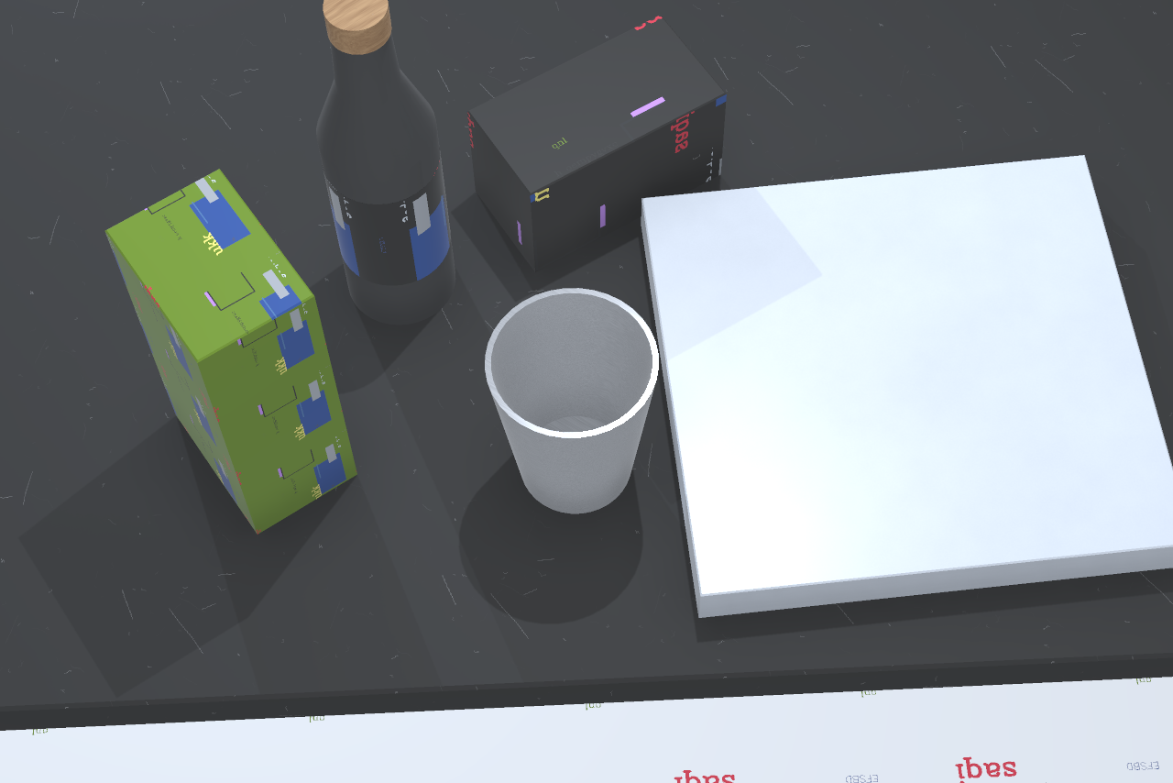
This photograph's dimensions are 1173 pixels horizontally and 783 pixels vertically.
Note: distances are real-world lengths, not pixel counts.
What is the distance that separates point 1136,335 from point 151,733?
1.093 m

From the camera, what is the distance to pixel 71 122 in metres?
1.203

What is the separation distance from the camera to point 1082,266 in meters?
1.110

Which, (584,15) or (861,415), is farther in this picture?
(584,15)

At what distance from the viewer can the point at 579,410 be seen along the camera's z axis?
1.092 metres

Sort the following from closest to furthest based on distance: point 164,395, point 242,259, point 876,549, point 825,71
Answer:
point 242,259 < point 876,549 < point 164,395 < point 825,71

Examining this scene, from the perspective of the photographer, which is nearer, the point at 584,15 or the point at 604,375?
the point at 604,375

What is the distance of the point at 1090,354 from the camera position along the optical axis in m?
1.083

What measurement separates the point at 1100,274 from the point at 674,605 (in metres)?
0.295

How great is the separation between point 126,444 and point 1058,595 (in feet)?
1.618

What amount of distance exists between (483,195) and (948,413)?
0.955ft

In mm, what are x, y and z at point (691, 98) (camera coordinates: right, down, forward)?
(57, -158, 1111)

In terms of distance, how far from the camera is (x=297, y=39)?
1.232 m

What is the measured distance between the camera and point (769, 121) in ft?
3.925

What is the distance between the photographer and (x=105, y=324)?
3.721 ft

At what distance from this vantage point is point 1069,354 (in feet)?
3.553

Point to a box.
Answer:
(904, 387)

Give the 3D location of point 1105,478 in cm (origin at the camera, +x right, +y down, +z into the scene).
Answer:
(26.4, 4.4, 104.7)
